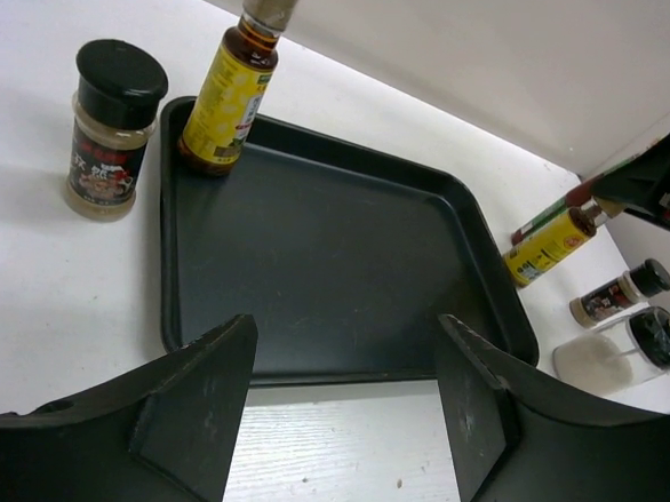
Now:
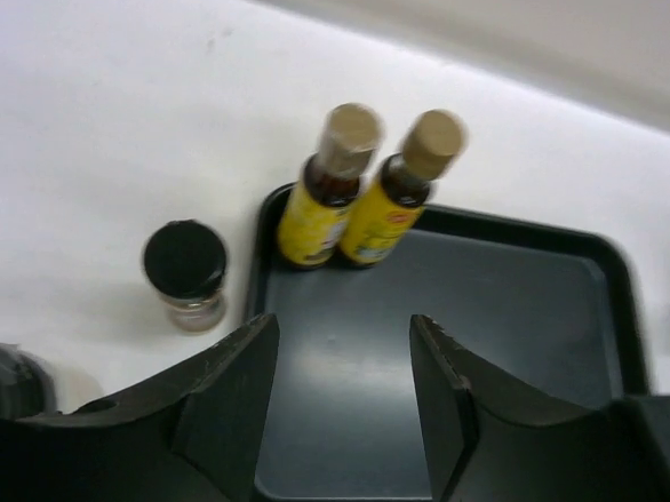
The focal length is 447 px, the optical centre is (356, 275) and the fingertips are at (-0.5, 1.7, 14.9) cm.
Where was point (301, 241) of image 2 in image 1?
[214, 126]
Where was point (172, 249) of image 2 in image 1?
[110, 57]
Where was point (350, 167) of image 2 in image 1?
[276, 12]
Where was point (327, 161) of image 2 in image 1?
[257, 7]
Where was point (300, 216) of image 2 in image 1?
[217, 88]
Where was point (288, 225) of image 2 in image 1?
[201, 109]
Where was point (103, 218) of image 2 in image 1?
out of view
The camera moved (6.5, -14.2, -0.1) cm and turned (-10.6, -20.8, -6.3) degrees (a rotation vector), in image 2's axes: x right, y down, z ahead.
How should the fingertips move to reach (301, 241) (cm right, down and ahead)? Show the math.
Match in image 1: (214, 126)
Lens distortion: small
Corrected for the turn = (214, 126) rotated by (10.6, 20.8, 6.3) degrees = (399, 28)
Parallax in y = 28 - 241 = -213 px
Pixels from centre = 28 - 275 = -247 px
Depth = (focal length × move down - pixels from centre × move ahead) / parallax = (447 × (-14.2) - (-247) × (-0.1)) / (-213) = (-6347.4 - 24.7) / (-213) = -6372.1 / (-213) = 29.9 cm
Right of the camera = (x - centre x) × depth / focal length = (301 - 356) × 29.9 / 447 = -3.7 cm
Down from the camera = (y - centre y) × depth / focal length = (241 - 275) × 29.9 / 447 = -2.3 cm
Offset = (right, down, depth) - fingertips = (-3.7, -2.3, 29.9) - (-0.5, 1.7, 14.9) = (-3.2, -4.0, 15.0) cm
Between the fingers? no
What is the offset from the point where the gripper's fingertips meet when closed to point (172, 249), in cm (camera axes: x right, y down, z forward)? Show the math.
Match in image 1: (110, 57)
Lens distortion: small
Corrected for the turn = (110, 57) rotated by (10.6, 20.8, 6.3) degrees = (306, -41)
Parallax in y = -41 - 249 = -290 px
Pixels from centre = -41 - 275 = -316 px
Depth = (focal length × move down - pixels from centre × move ahead) / parallax = (447 × (-14.2) - (-316) × (-0.1)) / (-290) = (-6347.4 - 31.6) / (-290) = -6379 / (-290) = 22.0 cm
Right of the camera = (x - centre x) × depth / focal length = (172 - 356) × 22.0 / 447 = -9.1 cm
Down from the camera = (y - centre y) × depth / focal length = (249 - 275) × 22.0 / 447 = -1.3 cm
Offset = (right, down, depth) - fingertips = (-9.1, -1.3, 22.0) - (-0.5, 1.7, 14.9) = (-8.6, -3.0, 7.1) cm
Between the fingers? no
